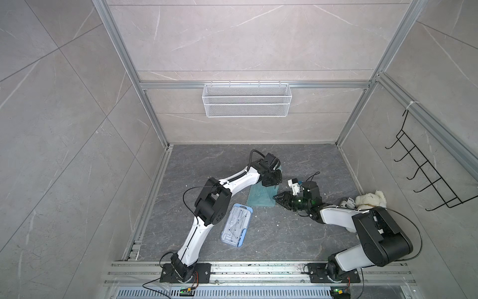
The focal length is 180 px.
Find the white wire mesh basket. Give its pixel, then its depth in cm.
(272, 103), 90.1 cm
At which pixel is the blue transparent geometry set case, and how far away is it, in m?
(233, 232), 0.843 m
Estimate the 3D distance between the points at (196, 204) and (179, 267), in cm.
24.9
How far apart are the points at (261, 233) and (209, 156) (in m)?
0.569
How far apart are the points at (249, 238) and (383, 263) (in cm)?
52.6
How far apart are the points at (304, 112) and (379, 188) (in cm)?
57.0
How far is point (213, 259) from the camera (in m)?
0.790
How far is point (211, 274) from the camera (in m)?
0.757
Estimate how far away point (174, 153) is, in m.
1.189
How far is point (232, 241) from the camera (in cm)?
81.3
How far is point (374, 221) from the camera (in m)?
0.511
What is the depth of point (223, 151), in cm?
119.3
